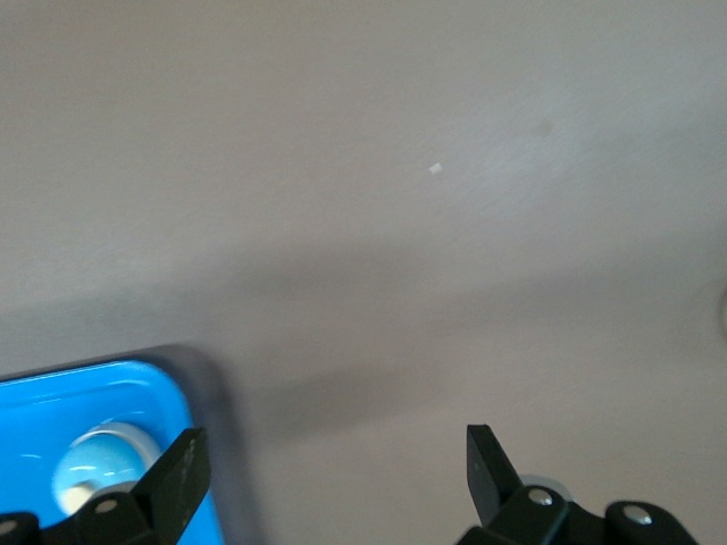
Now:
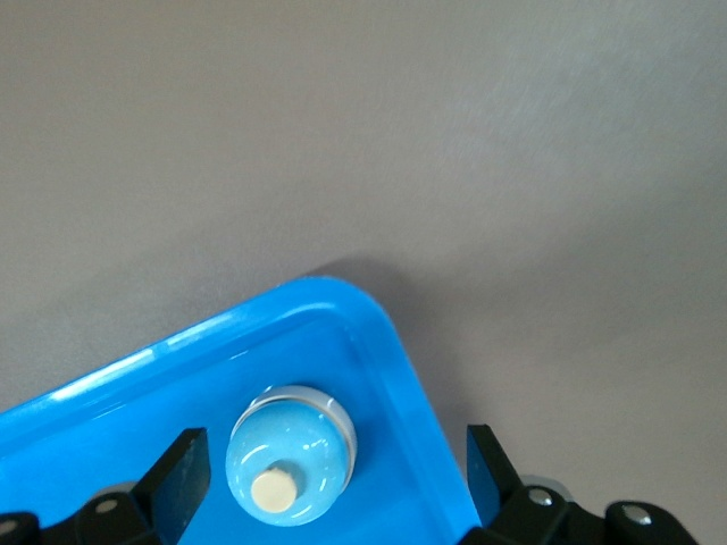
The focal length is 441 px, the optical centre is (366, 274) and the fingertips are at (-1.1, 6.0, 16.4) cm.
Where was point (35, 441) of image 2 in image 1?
out of view
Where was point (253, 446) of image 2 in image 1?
[76, 464]
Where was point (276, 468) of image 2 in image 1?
[86, 484]
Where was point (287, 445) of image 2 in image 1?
[99, 470]
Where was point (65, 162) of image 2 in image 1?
out of view
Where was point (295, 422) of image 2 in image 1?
[111, 454]
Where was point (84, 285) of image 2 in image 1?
out of view
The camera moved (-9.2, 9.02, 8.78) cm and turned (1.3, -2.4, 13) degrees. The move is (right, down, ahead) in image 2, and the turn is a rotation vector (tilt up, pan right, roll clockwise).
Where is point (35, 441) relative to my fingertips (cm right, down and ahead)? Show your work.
Same point in image 1: out of view, so can't triangulate
Depth by eye ≈ 23.4 cm
Right of the camera ≈ -17.8 cm
Down from the camera ≈ 9.0 cm
From the fingertips = (right, down, depth) - fingertips = (-17.8, 9.0, 23.4) - (-1.1, 6.0, 16.4) = (-16.7, 3.0, 7.0) cm
Would the fingertips close on that exact spot? no
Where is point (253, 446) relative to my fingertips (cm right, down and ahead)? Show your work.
Same point in image 1: (76, 464)
Lens distortion: small
Corrected for the turn = (76, 464) rotated by (-1.3, 2.4, -13) degrees = (149, 529)
Disparity in x = 149 - 253 = -104 px
Pixels from centre = 149 - 366 = -217 px
Depth = (focal length · move right - pixels from centre · move ahead) / disparity = (441 · (-9.2) - (-217) · 8.78) / (-104) = (-4057.2 - (-1905.26)) / (-104) = -2151.94 / (-104) = 20.7 cm
Right of the camera = (x - centre x) · depth / focal length = (253 - 366) · 20.7 / 441 = -5.3 cm
Down from the camera = (y - centre y) · depth / focal length = (446 - 274) · 20.7 / 441 = 8.1 cm
From the fingertips = (right, down, depth) - fingertips = (-5.3, 8.1, 20.7) - (-1.1, 6.0, 16.4) = (-4.2, 2.1, 4.3) cm
Would the fingertips close on that exact spot? no
